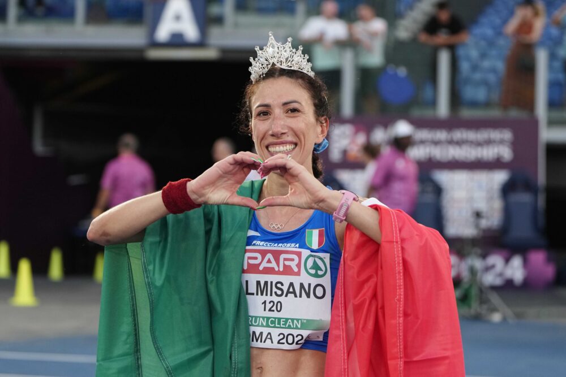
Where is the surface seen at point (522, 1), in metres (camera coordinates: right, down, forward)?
(3.82, -2.99, 15.09)

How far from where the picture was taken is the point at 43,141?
2123 centimetres

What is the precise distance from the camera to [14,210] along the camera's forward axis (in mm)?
14844

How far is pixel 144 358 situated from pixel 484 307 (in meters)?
8.53

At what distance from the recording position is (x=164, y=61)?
22922mm

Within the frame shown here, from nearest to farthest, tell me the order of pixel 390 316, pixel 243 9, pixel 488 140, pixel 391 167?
pixel 390 316 < pixel 391 167 < pixel 488 140 < pixel 243 9

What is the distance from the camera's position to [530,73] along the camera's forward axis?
1433 cm

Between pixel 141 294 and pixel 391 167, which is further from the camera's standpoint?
pixel 391 167

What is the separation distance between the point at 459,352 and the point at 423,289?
0.23 m

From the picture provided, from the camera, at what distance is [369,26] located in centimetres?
1441

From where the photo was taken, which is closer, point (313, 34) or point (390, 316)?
point (390, 316)

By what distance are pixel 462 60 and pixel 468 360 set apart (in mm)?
7049

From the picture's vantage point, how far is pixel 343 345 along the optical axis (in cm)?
296

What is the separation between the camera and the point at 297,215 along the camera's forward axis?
10.5 feet

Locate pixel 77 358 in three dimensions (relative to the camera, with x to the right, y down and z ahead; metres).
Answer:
(-1.84, 1.52, 8.45)

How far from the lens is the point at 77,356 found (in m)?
8.53

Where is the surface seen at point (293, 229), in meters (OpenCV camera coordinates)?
(0.04, 0.14, 3.19)

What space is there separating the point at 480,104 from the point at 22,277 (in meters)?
7.12

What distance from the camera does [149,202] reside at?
304 centimetres

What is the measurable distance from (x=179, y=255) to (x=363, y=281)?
0.63m

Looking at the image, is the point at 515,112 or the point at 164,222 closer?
the point at 164,222

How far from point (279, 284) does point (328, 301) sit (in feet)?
0.56

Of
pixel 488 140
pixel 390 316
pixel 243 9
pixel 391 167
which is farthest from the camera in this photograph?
pixel 243 9
